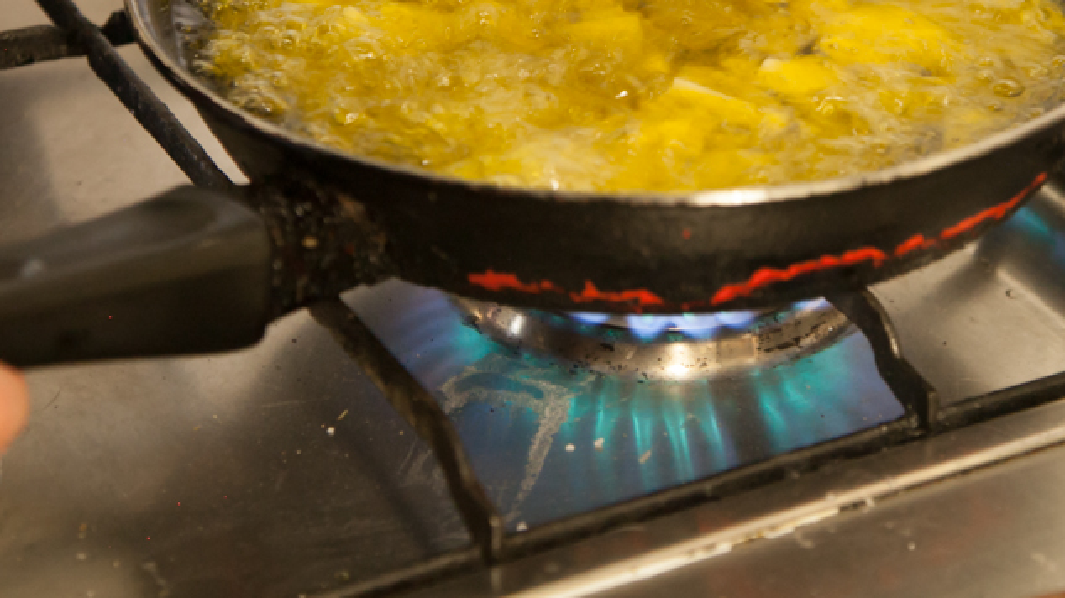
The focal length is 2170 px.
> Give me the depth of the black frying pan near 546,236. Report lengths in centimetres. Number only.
51.2
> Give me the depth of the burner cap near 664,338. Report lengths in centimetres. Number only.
59.9
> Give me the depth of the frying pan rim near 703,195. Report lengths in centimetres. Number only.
49.2
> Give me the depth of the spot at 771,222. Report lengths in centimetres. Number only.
50.7
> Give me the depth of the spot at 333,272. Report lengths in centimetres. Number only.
52.8
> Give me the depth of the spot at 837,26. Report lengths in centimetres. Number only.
63.4
